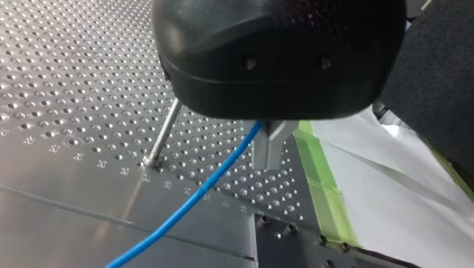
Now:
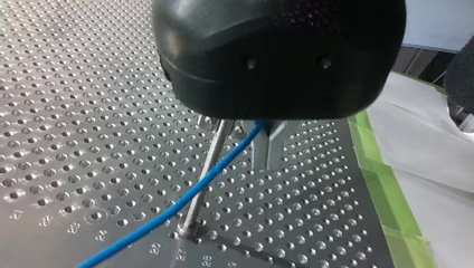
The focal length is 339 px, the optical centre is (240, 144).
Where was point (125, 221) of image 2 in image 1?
[98, 149]
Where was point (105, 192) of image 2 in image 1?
[80, 125]
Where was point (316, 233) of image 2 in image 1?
[256, 177]
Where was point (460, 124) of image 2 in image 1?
[380, 118]
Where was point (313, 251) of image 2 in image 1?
[252, 188]
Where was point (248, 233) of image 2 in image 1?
[201, 170]
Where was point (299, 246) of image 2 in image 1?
[241, 183]
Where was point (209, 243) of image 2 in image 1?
[169, 173]
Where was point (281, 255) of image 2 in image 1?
[227, 187]
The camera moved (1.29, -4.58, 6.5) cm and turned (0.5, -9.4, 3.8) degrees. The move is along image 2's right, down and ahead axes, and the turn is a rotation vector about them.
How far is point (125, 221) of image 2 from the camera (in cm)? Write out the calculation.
In image 1: (98, 149)
Lens distortion: small
Without the rotation = (98, 149) rotated by (-0.5, 9.4, -3.8) degrees = (160, 159)
Parallax in y = 159 − 221 = -62 px
Pixels from centre = 159 − 144 = 15 px
Depth = (focal length × move down − pixels from centre × move ahead) / parallax = (339 × (-4.58) − 15 × 6.5) / (-62) = (-1552.62 − 97.5) / (-62) = -1650.12 / (-62) = 26.6 cm
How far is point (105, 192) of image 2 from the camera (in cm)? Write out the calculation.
In image 1: (80, 125)
Lens distortion: small
Without the rotation = (80, 125) rotated by (-0.5, 9.4, -3.8) degrees = (143, 137)
Parallax in y = 137 − 192 = -55 px
Pixels from centre = 137 − 144 = -7 px
Depth = (focal length × move down − pixels from centre × move ahead) / parallax = (339 × (-4.58) − (-7) × 6.5) / (-55) = (-1552.62 − (-45.5)) / (-55) = -1507.12 / (-55) = 27.4 cm
